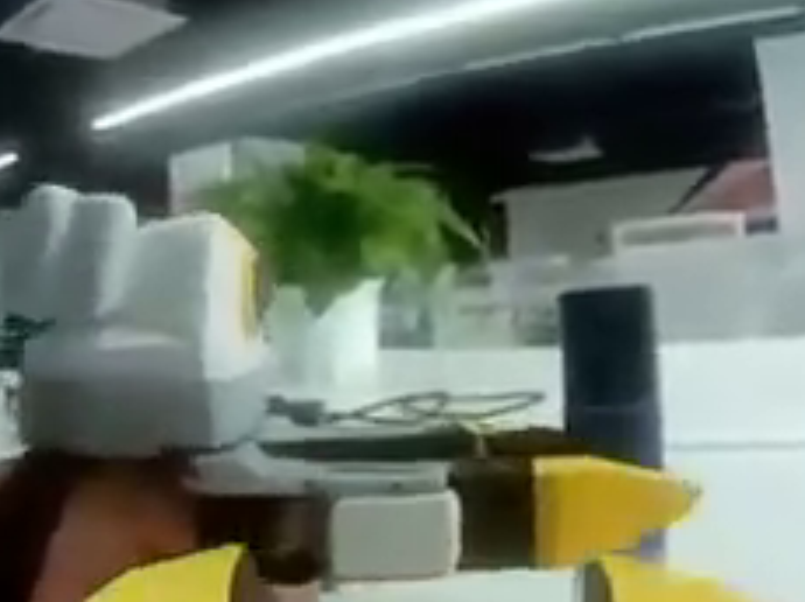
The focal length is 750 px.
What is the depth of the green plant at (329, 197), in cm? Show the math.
True size ≈ 18.6 cm
Edges: (309, 147), (364, 279)
Size in pixels = √((364 - 309)² + (279 - 147)²) = 143 px
Distance = focal length · true size / size in pixels = 750 · 18.6 / 143 = 97.6 cm
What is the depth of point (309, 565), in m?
0.173
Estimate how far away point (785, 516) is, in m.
0.304
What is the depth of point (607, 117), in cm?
511.2
